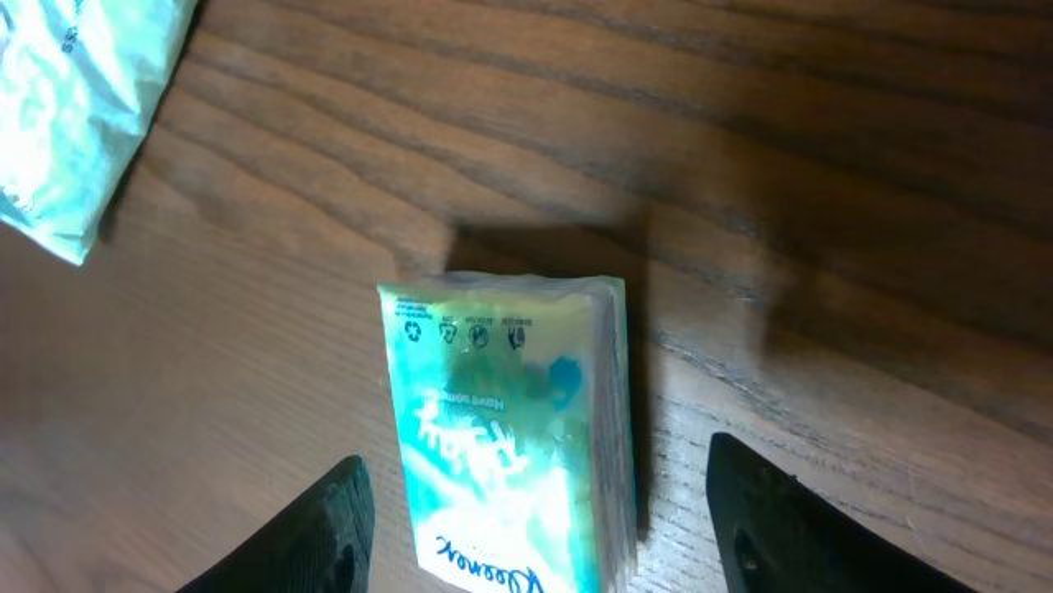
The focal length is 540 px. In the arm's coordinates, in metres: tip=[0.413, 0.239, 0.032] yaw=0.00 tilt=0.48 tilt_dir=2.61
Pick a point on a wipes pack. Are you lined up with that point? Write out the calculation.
Wipes pack: at (505, 343)
Where the gripper would land: (543, 462)
Gap right in the picture ≈ -0.008 m
Gap up in the picture ≈ 0.024 m
Picture right, in the arm's axes = (cos(yaw), sin(yaw)) = (cos(0.00), sin(0.00)) = (1.000, 0.000)
Picture up, in the arm's axes = (-sin(yaw), cos(yaw)) = (0.000, 1.000)
Move = gap right × picture right + gap up × picture up = -0.008 × (1.000, 0.000) + 0.024 × (0.000, 1.000) = (-0.008, 0.024) m
Target = tip + move = (0.413, 0.239) + (-0.008, 0.024) = (0.405, 0.263) m
Length of the move = √((-0.008)² + 0.024²) = 0.025 m
Lined up (within 0.02 m)? 0.025 ≥ 0.02, so no
